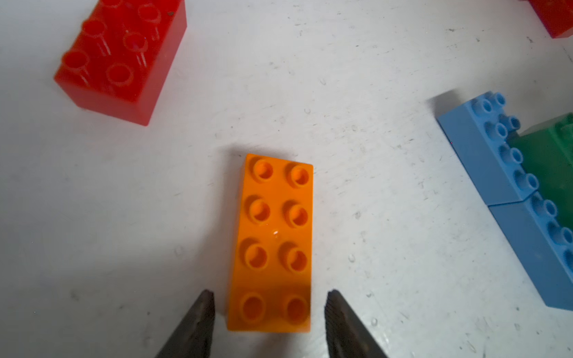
The estimated depth of the orange oblong plastic brick at (272, 240) from the camera is 92 mm.
Between the spot at (516, 161) and the spot at (525, 75), the one that lies farther from the camera is the spot at (525, 75).
The 3D distance between the orange oblong plastic brick at (272, 240) and the spot at (251, 200) comes to 17 mm.
distance from the spot at (393, 40) to the spot at (341, 208) is roughly 133 mm
In camera coordinates, the spot at (251, 200) has a depth of 94 mm.
The extra depth of the spot at (393, 40) over the spot at (329, 162) is 45 mm.
